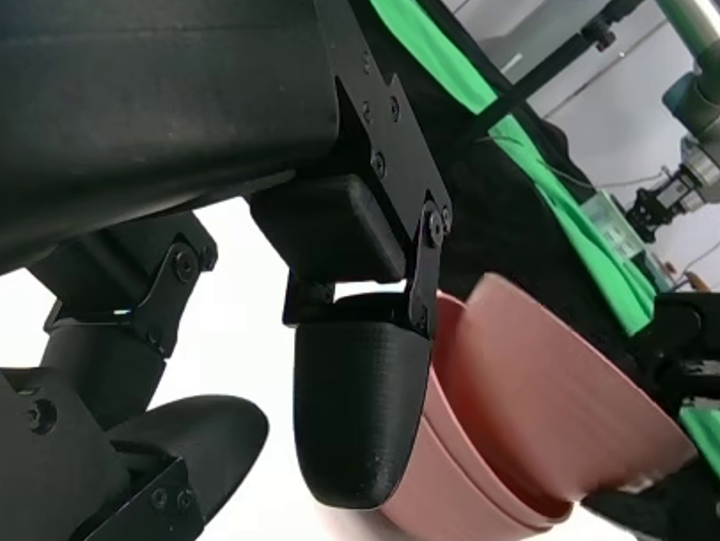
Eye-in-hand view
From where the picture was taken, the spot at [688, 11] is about 51.0 inches away.
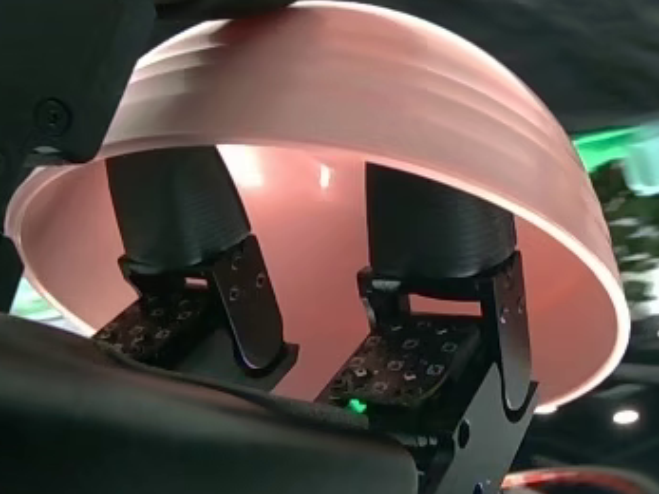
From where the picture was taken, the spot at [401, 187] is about 4.9 inches away.
